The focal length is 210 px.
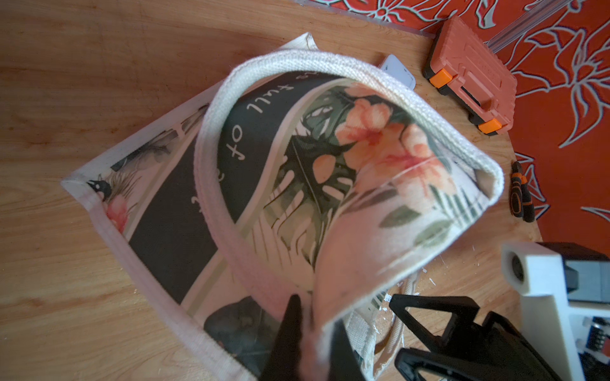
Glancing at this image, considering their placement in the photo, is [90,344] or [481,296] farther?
[481,296]

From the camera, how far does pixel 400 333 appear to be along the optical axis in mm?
362

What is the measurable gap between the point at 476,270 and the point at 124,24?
2.491 ft

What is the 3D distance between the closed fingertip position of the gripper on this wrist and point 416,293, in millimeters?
386

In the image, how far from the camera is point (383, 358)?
0.34 meters

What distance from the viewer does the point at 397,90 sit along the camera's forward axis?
0.447 ft

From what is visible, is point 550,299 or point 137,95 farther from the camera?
point 137,95

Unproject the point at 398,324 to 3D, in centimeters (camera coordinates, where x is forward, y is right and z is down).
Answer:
(36.5, 15.3, 22.4)

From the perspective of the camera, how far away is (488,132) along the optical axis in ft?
1.86

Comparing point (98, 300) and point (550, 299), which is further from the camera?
point (98, 300)

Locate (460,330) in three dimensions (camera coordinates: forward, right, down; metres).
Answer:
(0.216, 0.153, 0.139)

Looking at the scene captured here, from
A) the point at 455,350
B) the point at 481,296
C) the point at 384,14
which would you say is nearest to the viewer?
the point at 455,350

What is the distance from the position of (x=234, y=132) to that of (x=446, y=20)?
72.9 cm

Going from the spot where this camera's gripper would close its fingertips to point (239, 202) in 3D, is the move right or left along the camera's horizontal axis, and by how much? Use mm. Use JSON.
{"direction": "left", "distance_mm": 50}

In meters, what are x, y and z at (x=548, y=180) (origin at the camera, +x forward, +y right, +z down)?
(0.629, 0.710, -0.008)

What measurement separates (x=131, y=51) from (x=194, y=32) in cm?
9.5

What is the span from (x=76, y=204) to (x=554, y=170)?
1049 millimetres

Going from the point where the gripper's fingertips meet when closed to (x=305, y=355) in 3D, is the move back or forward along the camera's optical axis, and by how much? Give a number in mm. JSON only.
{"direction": "back", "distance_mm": 28}

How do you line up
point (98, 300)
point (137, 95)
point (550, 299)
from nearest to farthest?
1. point (550, 299)
2. point (98, 300)
3. point (137, 95)

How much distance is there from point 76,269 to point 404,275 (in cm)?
33.7

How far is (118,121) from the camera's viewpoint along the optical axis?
28.0cm

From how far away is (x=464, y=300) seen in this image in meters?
0.22

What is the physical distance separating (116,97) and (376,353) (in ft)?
1.70

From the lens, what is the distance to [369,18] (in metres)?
0.53

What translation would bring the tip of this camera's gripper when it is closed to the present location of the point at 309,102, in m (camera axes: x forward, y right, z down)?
(0.067, 0.000, -0.108)

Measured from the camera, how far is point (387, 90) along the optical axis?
0.457 ft

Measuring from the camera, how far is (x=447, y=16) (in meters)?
0.58
